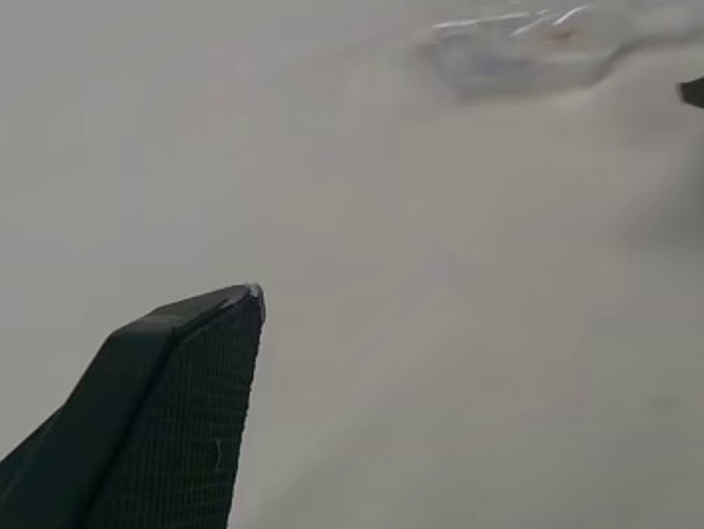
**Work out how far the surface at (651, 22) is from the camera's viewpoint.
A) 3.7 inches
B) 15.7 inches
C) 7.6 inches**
B)

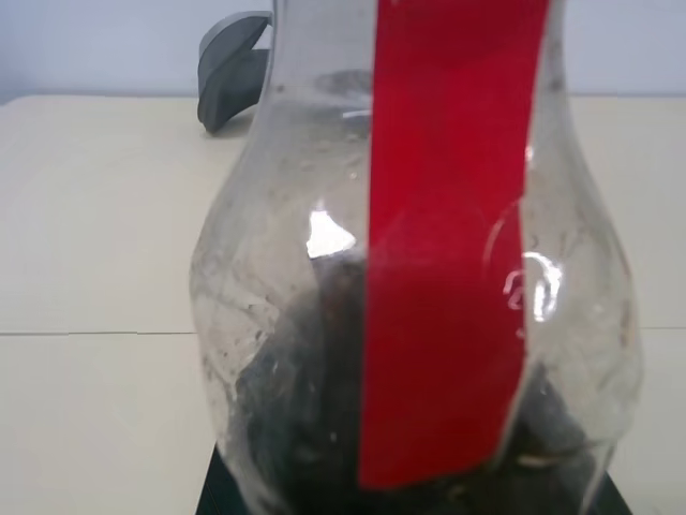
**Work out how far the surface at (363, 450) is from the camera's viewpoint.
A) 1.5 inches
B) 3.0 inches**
B)

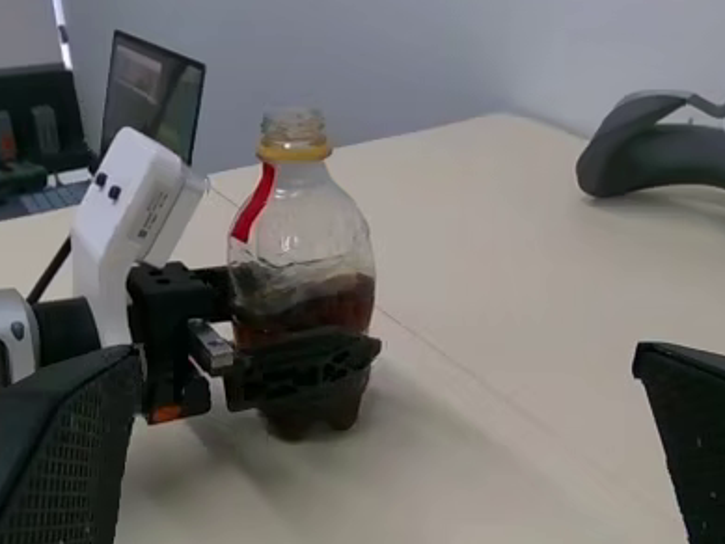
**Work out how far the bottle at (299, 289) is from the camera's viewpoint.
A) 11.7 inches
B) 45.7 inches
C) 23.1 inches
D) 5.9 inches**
A)

